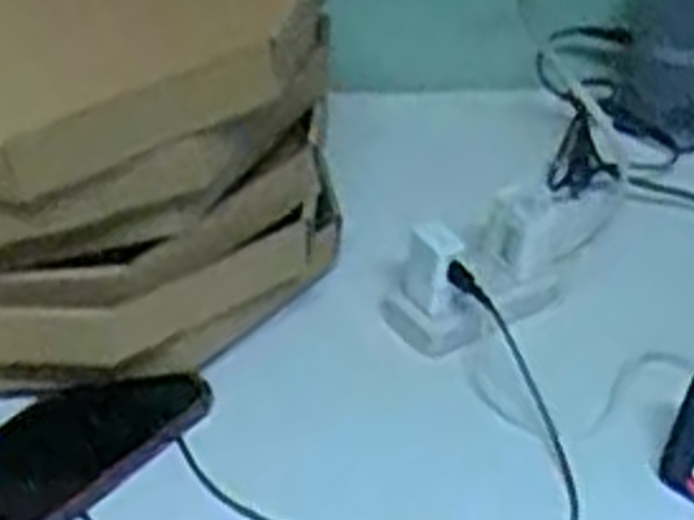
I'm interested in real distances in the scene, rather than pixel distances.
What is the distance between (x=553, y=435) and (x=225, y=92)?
0.284 metres

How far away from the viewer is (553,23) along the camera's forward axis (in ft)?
3.600

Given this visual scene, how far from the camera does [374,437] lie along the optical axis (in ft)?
2.816

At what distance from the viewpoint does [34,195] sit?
740 millimetres

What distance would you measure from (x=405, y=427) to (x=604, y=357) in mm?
141

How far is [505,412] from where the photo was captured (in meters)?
0.871

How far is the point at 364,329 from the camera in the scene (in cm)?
91.8

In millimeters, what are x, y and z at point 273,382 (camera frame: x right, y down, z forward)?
(-45, 75, 889)

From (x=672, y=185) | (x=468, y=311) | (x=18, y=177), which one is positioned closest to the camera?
(x=18, y=177)

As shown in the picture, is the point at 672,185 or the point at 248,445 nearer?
the point at 248,445

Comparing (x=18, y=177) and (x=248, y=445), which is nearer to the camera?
(x=18, y=177)

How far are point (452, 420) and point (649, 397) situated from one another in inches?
4.91

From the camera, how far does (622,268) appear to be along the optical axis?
3.184 ft

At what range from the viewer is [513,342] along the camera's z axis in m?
0.908

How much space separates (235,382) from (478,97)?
0.359m

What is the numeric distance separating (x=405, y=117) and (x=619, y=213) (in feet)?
0.659

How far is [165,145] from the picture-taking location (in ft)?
2.521

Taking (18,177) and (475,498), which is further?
(475,498)

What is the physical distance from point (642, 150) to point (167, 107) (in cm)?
46.0

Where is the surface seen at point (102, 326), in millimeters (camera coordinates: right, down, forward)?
(-140, 38, 834)

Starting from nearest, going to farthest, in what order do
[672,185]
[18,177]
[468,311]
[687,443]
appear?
[18,177] < [687,443] < [468,311] < [672,185]

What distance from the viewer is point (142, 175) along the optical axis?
0.771m

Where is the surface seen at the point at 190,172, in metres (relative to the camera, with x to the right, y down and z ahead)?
(-0.086, -0.048, 0.801)
